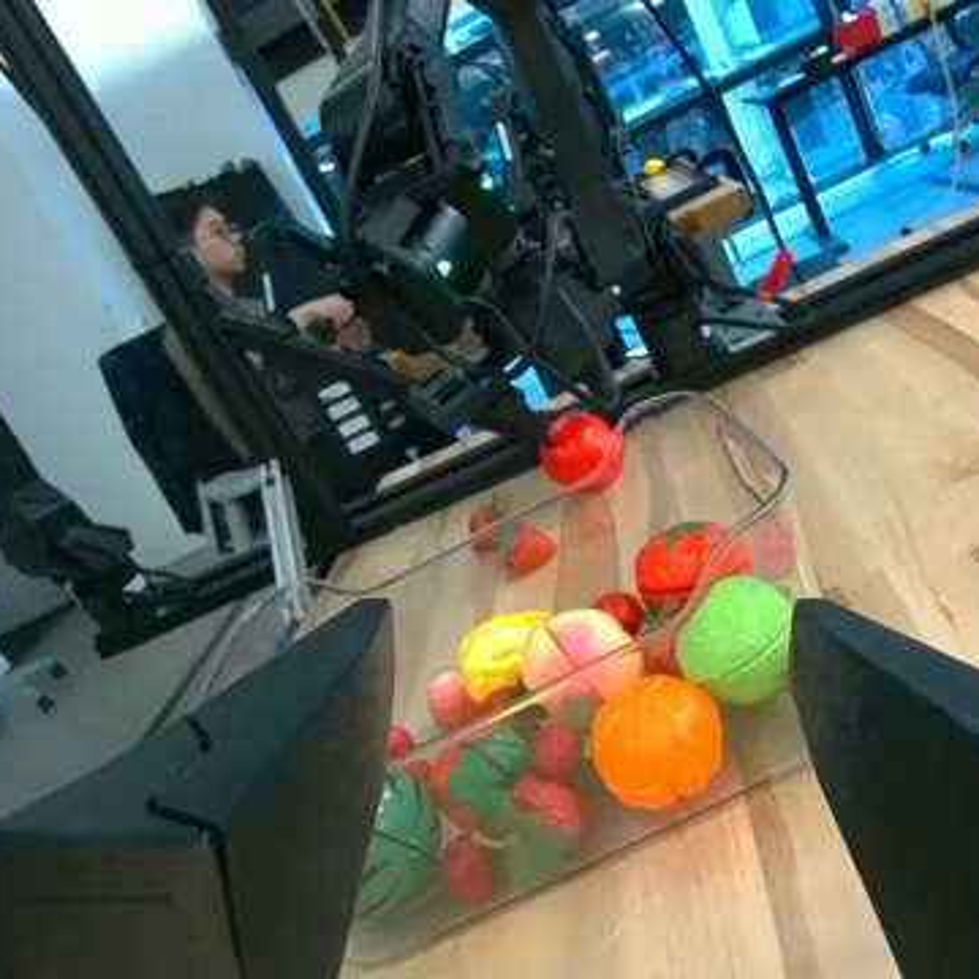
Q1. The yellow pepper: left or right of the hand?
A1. left

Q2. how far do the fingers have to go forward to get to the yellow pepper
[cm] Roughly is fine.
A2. 23

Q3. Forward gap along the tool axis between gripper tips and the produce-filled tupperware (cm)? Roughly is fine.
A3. 16

